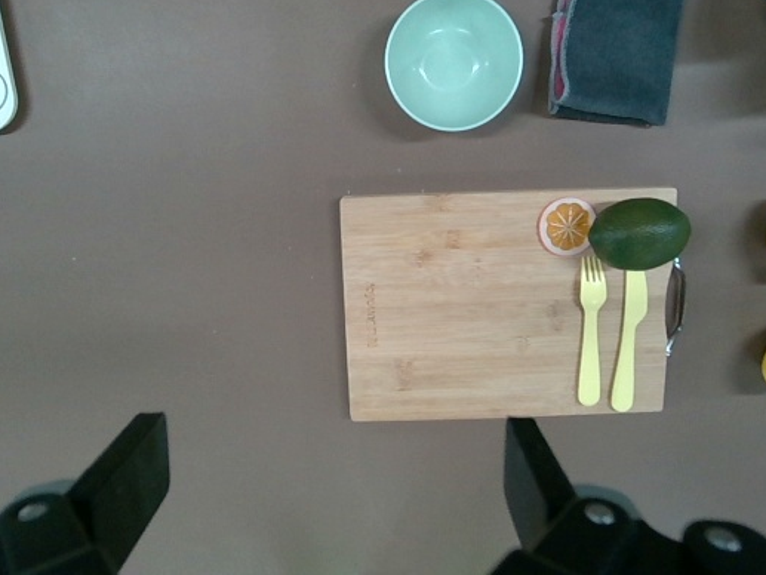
Input: if the hand moves 84 cm straight ahead, does it still fall short of the orange slice
Output: No
Input: Gripper needs to face the orange slice. What's the shift across and up/down? A rough figure will do.
Output: Right by 19 cm and up by 2 cm
Input: Is the cutting board at x=463, y=311 beyond where the jaws end up after a 28 cm advance along their pointing direction?
Output: Yes
Input: does the gripper need to shift right to line up with the cutting board at x=463, y=311
Output: Yes
